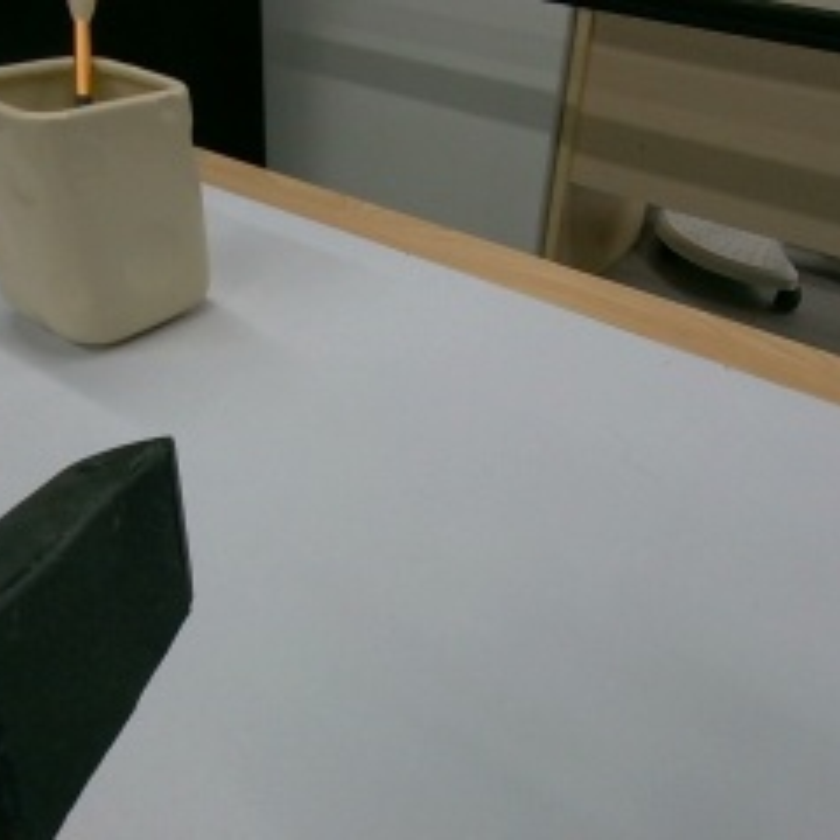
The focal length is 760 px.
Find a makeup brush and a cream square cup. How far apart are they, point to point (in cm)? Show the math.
Makeup brush: pixel (85, 82), depth ≈ 34.8 cm
Cream square cup: pixel (75, 169), depth ≈ 30.0 cm
Gap across the image ≈ 6.0 cm
Depth gap = 34.8 - 30.0 = 4.8 cm
Distance = sqrt(gap across the image^2 + depth gap^2) = sqrt(6.0^2 + 4.8^2) = 7.7 cm
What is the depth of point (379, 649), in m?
0.232
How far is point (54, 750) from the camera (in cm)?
5.9
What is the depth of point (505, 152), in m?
1.535
